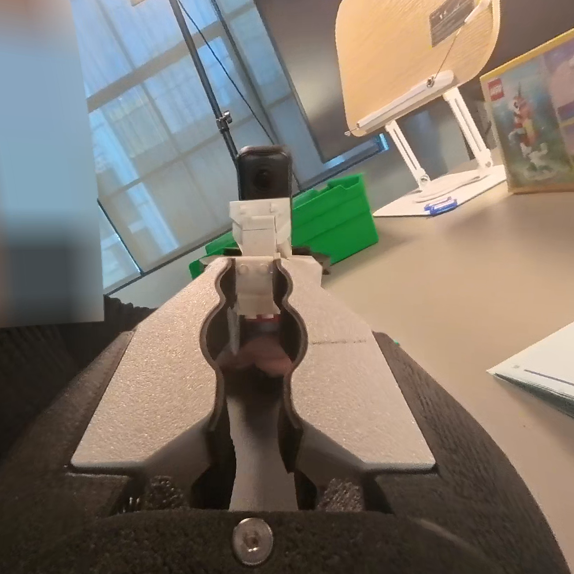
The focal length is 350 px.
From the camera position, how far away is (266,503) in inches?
7.44

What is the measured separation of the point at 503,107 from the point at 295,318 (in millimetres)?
441

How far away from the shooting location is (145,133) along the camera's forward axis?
2.780 m

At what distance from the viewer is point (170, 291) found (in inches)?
116.45

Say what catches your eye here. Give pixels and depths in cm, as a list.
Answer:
- small white Lego sub-build (254, 287): 13.8 cm
- wooden book stand (423, 10): 51.0 cm
- green bin (332, 221): 52.3 cm

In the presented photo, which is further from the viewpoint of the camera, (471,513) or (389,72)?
(389,72)

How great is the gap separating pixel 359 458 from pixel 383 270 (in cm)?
38.4

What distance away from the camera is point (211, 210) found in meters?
2.953

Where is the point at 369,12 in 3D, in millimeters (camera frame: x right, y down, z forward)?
(127, -450, 608)

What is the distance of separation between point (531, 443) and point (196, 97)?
313.9 cm

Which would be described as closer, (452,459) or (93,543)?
(93,543)

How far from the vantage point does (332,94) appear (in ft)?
4.781

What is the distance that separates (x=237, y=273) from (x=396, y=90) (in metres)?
0.578

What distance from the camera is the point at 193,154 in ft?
9.339

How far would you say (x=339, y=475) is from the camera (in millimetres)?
67

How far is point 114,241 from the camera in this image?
2.949 metres

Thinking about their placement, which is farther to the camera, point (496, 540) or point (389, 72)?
point (389, 72)

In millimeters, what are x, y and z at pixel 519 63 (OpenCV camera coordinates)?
(223, -220, 378)
